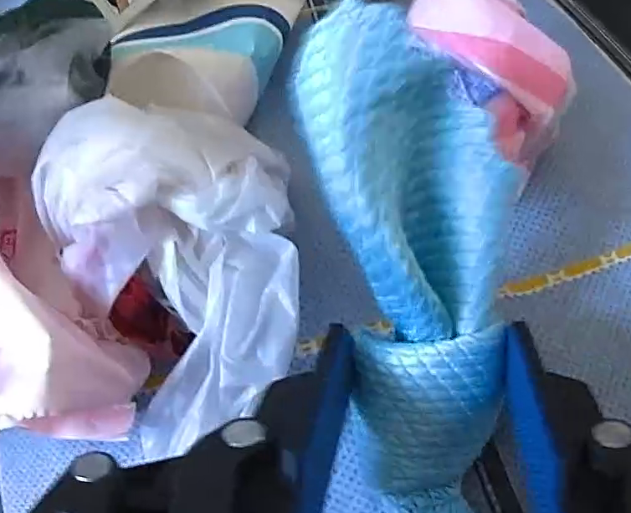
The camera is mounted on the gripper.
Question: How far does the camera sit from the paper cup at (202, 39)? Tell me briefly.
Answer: About 18 cm.

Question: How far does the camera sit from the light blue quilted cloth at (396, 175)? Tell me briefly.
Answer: About 12 cm.

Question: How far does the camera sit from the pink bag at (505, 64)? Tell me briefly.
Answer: About 13 cm.

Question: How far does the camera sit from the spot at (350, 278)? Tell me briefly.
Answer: About 17 cm.

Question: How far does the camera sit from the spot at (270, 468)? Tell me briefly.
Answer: About 8 cm.

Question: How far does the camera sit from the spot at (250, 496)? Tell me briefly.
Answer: About 7 cm.

